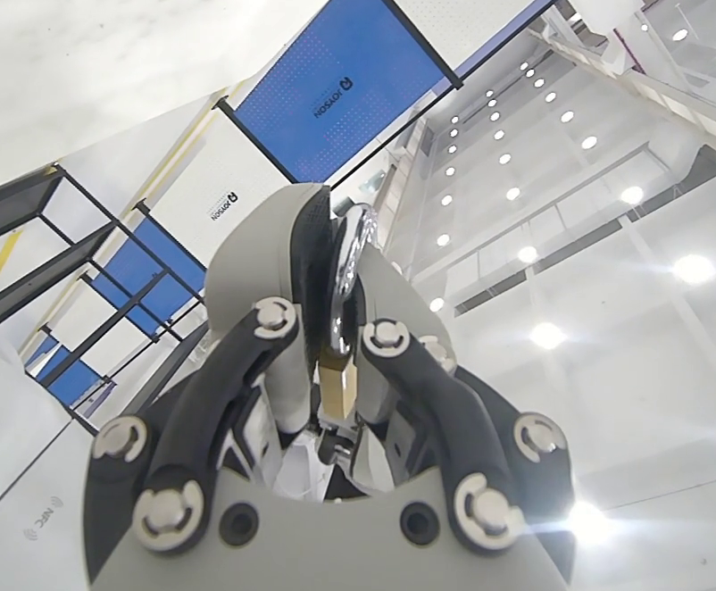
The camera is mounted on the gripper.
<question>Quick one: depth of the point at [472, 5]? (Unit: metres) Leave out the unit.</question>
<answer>2.56</answer>
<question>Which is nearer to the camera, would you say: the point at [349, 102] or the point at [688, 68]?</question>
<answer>point at [349, 102]</answer>
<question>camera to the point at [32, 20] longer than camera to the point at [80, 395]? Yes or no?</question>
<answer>No</answer>
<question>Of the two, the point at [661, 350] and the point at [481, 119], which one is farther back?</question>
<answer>point at [481, 119]</answer>
